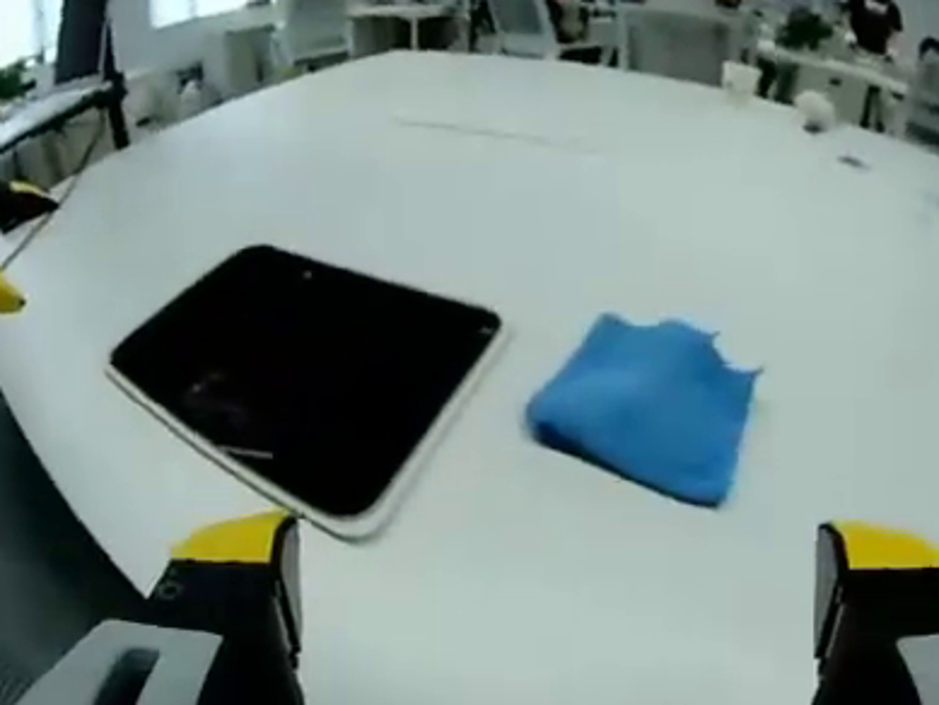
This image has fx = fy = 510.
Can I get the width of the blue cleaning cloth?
97 mm

